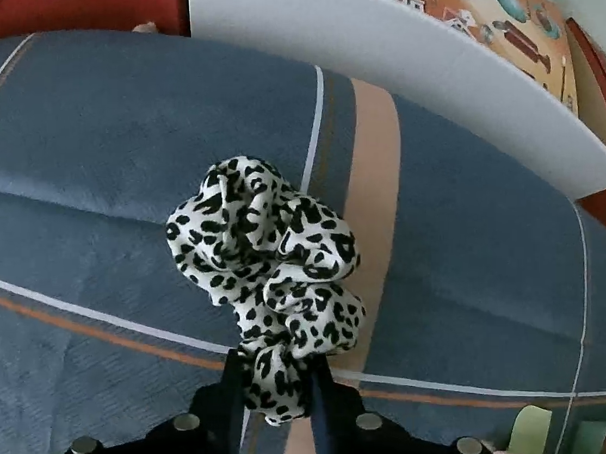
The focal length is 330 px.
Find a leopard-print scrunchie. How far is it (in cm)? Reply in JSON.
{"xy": [267, 276], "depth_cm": 11.0}
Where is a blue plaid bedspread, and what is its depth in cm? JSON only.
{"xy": [56, 161], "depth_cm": 12.6}
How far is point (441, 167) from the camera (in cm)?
16.0
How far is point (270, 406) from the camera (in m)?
0.10
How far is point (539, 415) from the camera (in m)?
0.15
